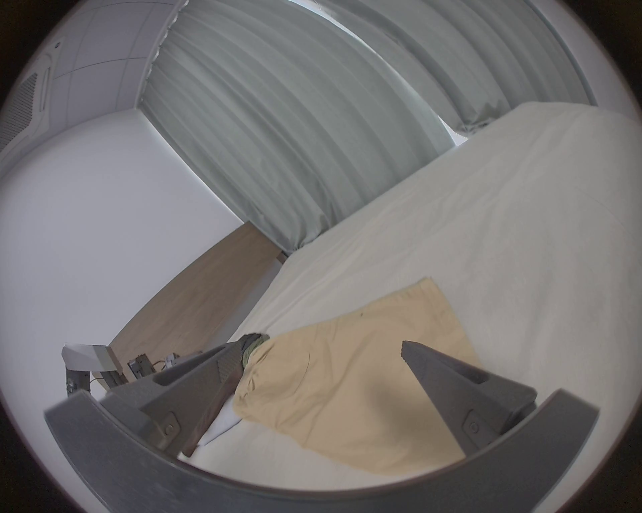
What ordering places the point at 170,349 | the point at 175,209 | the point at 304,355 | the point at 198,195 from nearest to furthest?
the point at 304,355 → the point at 170,349 → the point at 175,209 → the point at 198,195

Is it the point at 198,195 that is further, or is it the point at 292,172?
the point at 198,195

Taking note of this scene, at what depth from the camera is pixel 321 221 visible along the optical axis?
1.210 m

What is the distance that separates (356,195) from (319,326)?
919mm

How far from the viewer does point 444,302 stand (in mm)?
214

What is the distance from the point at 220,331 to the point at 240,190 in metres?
1.043

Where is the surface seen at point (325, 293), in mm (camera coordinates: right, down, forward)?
(16, 109, 519)

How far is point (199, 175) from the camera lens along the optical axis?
1.234m

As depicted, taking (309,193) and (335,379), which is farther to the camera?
(309,193)

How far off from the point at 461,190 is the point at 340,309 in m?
0.459

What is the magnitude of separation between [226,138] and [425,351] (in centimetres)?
152.3

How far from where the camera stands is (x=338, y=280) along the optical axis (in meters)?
0.522

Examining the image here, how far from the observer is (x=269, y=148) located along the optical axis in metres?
0.988

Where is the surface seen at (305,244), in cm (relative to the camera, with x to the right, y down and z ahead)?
(-11.9, -10.3, 138.1)

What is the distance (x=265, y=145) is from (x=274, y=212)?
0.506m

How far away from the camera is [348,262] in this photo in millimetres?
574

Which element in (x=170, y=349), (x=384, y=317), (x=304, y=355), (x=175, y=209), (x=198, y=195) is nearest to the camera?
(x=384, y=317)

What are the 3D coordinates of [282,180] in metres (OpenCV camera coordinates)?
(-0.268, -0.535, 1.141)

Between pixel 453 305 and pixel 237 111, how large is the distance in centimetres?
142.9

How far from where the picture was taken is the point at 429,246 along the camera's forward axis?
0.330m

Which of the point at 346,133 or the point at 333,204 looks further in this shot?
the point at 333,204

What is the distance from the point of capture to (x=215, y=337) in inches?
33.47

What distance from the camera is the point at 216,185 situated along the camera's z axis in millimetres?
1239
